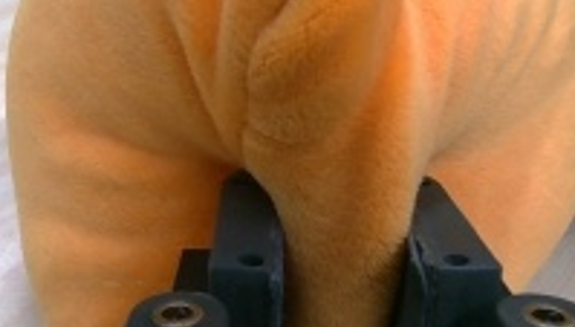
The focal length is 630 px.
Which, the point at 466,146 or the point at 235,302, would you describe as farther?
the point at 466,146

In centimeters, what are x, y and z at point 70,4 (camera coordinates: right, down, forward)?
(-3.1, -2.3, 8.9)

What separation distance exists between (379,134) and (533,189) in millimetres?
41

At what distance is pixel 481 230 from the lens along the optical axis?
0.11 metres

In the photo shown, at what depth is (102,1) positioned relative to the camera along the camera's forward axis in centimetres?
8.5

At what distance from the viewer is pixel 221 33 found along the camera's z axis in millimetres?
77

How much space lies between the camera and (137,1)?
0.08m

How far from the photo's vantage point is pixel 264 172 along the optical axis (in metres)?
0.08

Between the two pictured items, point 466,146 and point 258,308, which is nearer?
point 258,308

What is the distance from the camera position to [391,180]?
80mm

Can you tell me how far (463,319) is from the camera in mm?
75

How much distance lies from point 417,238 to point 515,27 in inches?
1.31

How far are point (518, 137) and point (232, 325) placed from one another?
5.5 cm

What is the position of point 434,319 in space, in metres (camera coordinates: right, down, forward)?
(0.018, 0.019, 0.075)

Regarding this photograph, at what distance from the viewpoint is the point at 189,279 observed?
0.09 m

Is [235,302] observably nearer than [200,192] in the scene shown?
Yes

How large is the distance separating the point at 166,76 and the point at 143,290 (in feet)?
0.13

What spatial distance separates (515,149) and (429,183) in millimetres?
16

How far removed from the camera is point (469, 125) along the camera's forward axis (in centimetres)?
9.5

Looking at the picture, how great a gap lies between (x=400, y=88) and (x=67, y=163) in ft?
0.17

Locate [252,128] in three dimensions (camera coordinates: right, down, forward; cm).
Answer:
(-0.5, -0.4, 8.2)
